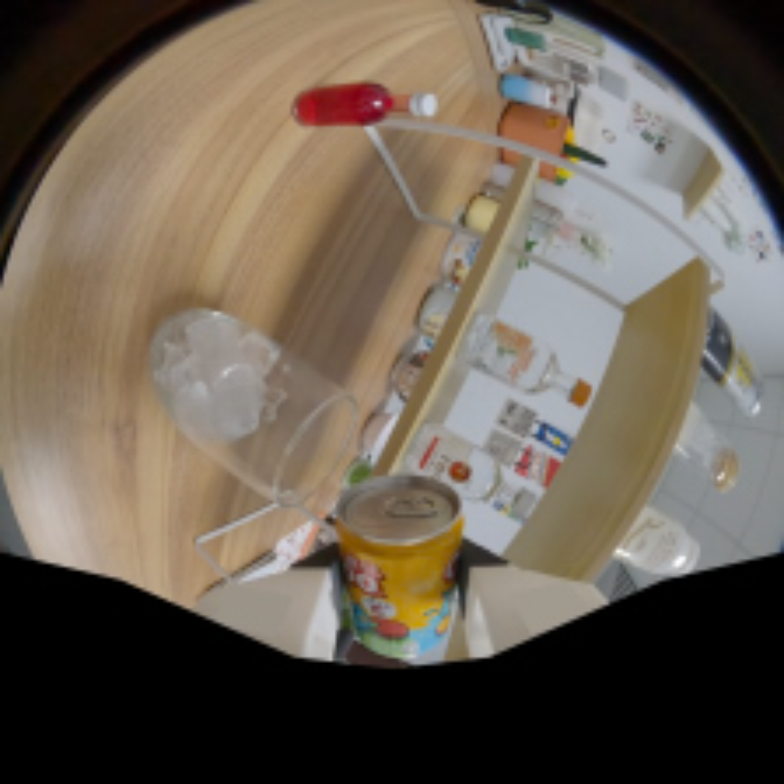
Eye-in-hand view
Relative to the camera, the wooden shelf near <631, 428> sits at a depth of 19 centimetres.
